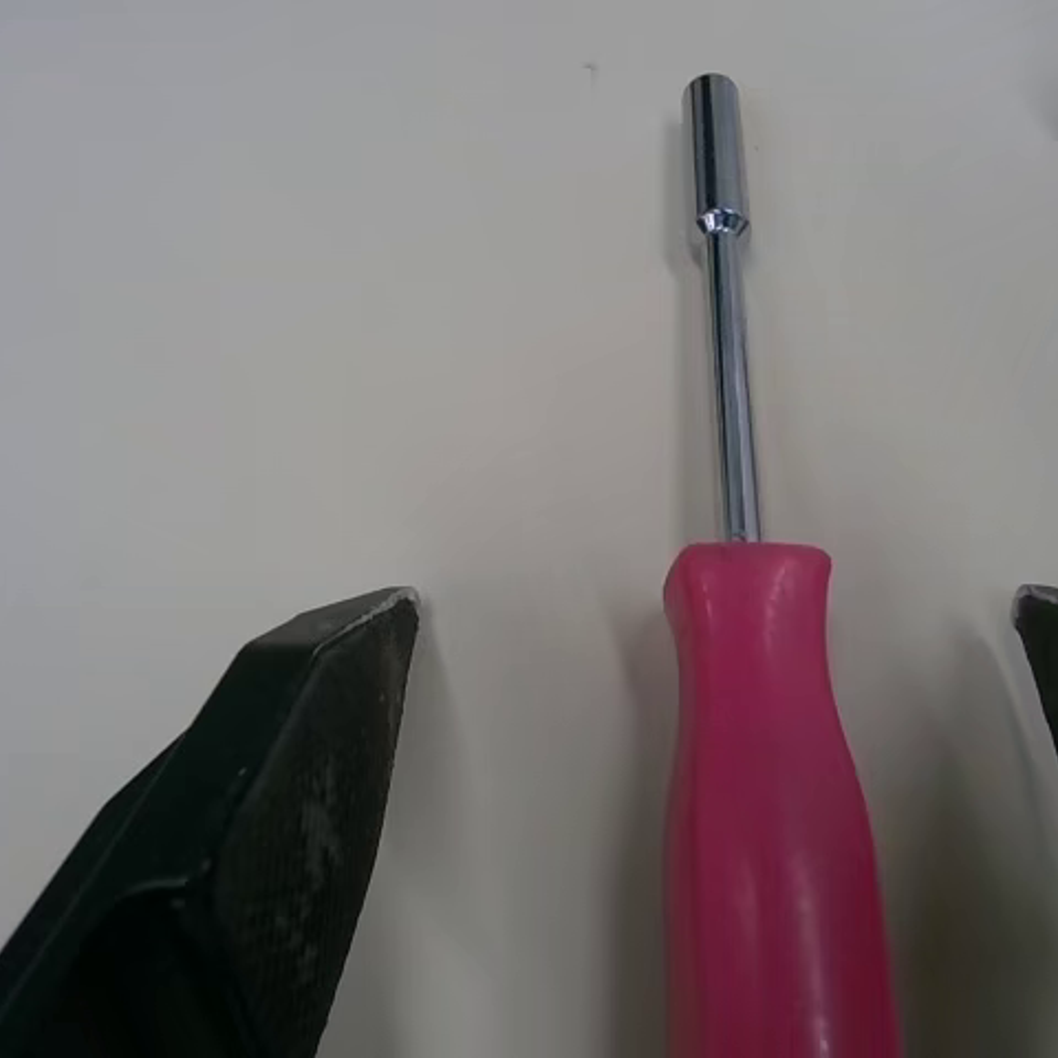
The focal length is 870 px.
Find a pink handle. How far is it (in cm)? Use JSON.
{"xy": [779, 964], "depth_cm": 7.2}
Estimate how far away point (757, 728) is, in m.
0.083
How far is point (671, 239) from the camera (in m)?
0.131
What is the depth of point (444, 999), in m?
0.086
